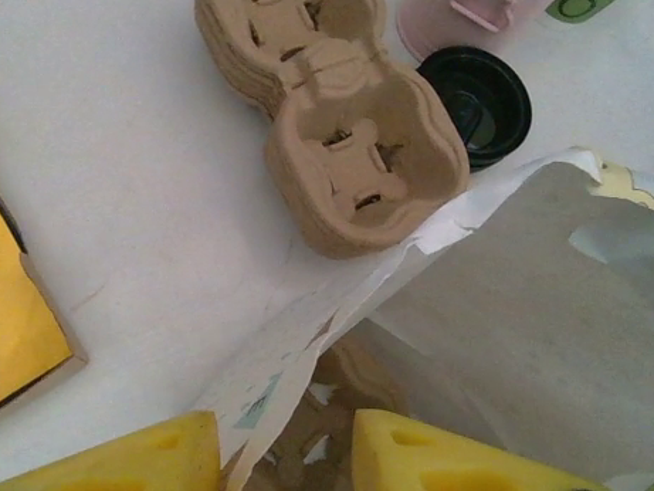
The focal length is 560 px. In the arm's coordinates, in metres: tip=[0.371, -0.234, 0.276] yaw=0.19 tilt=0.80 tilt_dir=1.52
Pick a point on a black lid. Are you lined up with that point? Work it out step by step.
Black lid: pixel (483, 94)
Going straight down, the gripper lands at: (186, 427)
Offset right in the picture ~ 0.207 m
Offset up in the picture ~ 0.231 m
Picture right, in the arm's axes = (cos(yaw), sin(yaw)) = (cos(0.19), sin(0.19)) = (0.982, 0.189)
Picture up, in the arm's axes = (-sin(yaw), cos(yaw)) = (-0.189, 0.982)
Move = offset right * picture right + offset up * picture up = 0.207 * (0.982, 0.189) + 0.231 * (-0.189, 0.982) = (0.160, 0.266) m
Goal = tip + move = (0.371, -0.234) + (0.160, 0.266) = (0.531, 0.032) m
Distance to move = sqrt(0.160**2 + 0.266**2) = 0.310 m
Lined up (within 0.02 m)? 0.310 >= 0.02, so no
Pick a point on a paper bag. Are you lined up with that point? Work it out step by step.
Paper bag: pixel (549, 321)
Going straight down, the gripper lands at: (186, 427)
Offset right in the picture ~ 0.132 m
Offset up in the picture ~ 0.040 m
Picture right, in the arm's axes = (cos(yaw), sin(yaw)) = (cos(0.19), sin(0.19)) = (0.982, 0.189)
Picture up, in the arm's axes = (-sin(yaw), cos(yaw)) = (-0.189, 0.982)
Move = offset right * picture right + offset up * picture up = 0.132 * (0.982, 0.189) + 0.040 * (-0.189, 0.982) = (0.122, 0.064) m
Goal = tip + move = (0.371, -0.234) + (0.122, 0.064) = (0.493, -0.170) m
Distance to move = sqrt(0.122**2 + 0.064**2) = 0.138 m
Lined up (within 0.02 m)? 0.138 >= 0.02, so no
